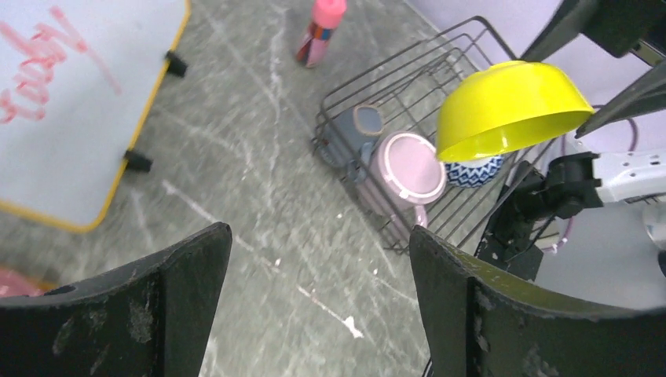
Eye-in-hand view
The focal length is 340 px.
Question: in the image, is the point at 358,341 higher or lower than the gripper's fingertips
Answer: In the image, the point at 358,341 appears lower than the gripper's fingertips.

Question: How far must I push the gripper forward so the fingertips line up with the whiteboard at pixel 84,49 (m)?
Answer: Something like 0.242 m.

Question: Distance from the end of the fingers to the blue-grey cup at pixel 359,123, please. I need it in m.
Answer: approx 0.289 m

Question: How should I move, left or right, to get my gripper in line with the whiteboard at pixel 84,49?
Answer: Left for the whiteboard at pixel 84,49.

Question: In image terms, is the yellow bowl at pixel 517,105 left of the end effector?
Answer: no

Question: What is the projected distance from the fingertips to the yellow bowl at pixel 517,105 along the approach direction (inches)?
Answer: Roughly 3.8 in ahead of the tips.

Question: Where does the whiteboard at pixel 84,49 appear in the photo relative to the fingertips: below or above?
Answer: The whiteboard at pixel 84,49 appears above the fingertips in the photo.

